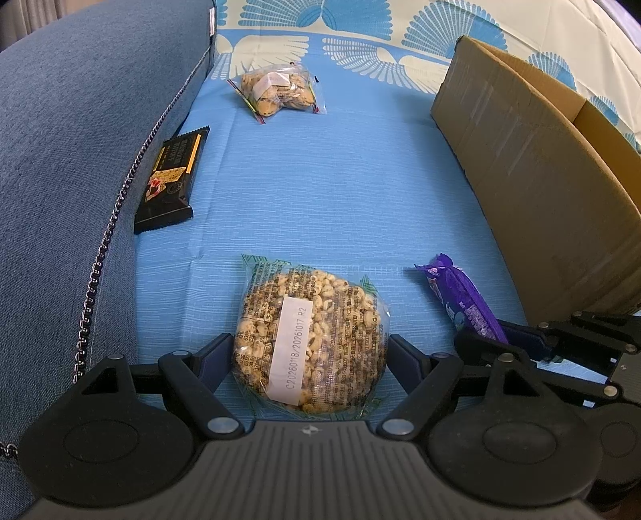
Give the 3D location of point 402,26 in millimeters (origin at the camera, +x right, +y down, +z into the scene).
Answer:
(167, -449, 399)

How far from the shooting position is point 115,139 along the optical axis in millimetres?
154

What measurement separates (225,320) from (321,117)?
0.25 metres

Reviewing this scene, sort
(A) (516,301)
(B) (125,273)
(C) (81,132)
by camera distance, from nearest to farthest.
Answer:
(C) (81,132) < (B) (125,273) < (A) (516,301)

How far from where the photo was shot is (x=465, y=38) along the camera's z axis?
0.23 meters

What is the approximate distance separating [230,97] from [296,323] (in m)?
0.32

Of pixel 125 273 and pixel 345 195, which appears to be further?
pixel 345 195

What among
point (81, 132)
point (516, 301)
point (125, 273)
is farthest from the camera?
point (516, 301)

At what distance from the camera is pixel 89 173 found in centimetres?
12.9

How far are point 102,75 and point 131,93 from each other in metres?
0.04

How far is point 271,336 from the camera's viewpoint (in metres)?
0.14

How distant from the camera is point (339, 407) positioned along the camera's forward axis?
0.405 feet

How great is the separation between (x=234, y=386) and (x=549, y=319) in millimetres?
222

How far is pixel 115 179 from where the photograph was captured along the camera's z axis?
0.16 m

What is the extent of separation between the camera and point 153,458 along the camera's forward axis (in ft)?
0.15

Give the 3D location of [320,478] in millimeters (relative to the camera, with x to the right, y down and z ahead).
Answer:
(1, 39, 45)

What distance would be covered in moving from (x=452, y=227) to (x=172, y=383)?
0.24 m

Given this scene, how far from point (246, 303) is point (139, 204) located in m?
0.14

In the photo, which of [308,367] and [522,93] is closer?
[308,367]

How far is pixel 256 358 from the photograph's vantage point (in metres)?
0.13

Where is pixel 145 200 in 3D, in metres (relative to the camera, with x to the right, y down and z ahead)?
(-0.133, -0.053, 0.206)

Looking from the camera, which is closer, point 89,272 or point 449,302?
point 89,272

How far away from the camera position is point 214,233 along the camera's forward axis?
205mm
